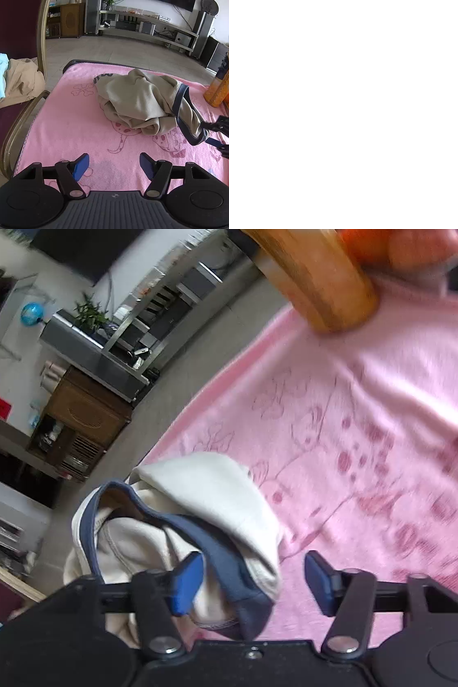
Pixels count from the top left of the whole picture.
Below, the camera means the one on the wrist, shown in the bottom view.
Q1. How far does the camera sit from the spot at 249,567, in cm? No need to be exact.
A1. 15 centimeters

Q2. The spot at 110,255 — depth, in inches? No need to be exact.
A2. 65 inches

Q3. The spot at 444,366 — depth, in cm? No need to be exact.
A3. 17 centimeters

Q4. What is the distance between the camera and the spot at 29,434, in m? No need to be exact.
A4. 2.36 meters

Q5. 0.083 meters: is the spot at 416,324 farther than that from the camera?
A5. yes

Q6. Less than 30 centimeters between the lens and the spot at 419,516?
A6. yes

